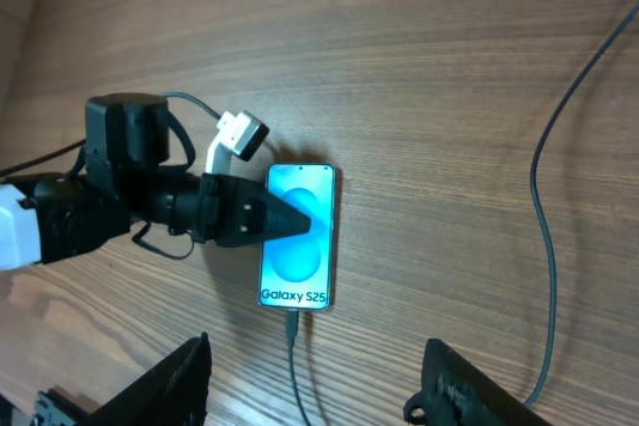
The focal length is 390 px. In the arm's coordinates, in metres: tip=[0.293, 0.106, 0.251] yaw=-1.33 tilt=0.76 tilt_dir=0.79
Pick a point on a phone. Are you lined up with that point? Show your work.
Phone: pixel (297, 256)
Spot straight below the gripper: (455, 312)
Gap right in the image ≈ -0.144 m
Gap up in the image ≈ 0.051 m
Image right, in the arm's axes = (cos(yaw), sin(yaw)) = (cos(-1.33), sin(-1.33)) = (0.238, -0.971)
Image up, in the arm's axes = (-sin(yaw), cos(yaw)) = (0.971, 0.238)
Move = gap right · image right + gap up · image up = -0.144 · (0.238, -0.971) + 0.051 · (0.971, 0.238) = (0.015, 0.152) m
Target = tip + move = (0.293, 0.106) + (0.015, 0.152) = (0.308, 0.258) m
Length of the move = √(0.015² + 0.152²) = 0.153 m
Lined up (within 0.02 m)? 0.153 ≥ 0.02, so no
